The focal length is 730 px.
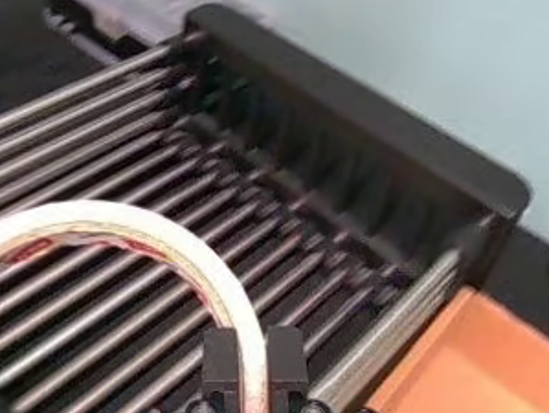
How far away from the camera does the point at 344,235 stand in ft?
1.344

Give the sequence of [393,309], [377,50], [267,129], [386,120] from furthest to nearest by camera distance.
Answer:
[377,50] → [267,129] → [386,120] → [393,309]

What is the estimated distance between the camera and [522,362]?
1.193 feet

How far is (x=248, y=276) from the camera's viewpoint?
1.255ft

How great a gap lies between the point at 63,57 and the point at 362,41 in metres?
0.221

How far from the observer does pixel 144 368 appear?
1.103 feet

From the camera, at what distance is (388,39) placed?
0.466 meters

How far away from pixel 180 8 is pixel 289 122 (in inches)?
6.38

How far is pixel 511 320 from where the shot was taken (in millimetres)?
356

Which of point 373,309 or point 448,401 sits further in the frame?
point 373,309

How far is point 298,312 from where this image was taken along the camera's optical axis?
0.371m

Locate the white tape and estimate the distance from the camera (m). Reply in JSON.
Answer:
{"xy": [78, 219], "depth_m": 0.192}

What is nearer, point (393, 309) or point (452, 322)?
point (393, 309)

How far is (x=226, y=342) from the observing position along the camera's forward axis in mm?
173

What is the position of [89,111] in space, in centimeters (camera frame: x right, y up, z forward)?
(-10.1, 5.2, 38.5)

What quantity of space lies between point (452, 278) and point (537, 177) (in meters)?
0.143

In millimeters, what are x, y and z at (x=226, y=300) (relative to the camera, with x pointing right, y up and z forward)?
(-12, -23, 185)

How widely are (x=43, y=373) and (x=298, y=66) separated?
0.668 feet
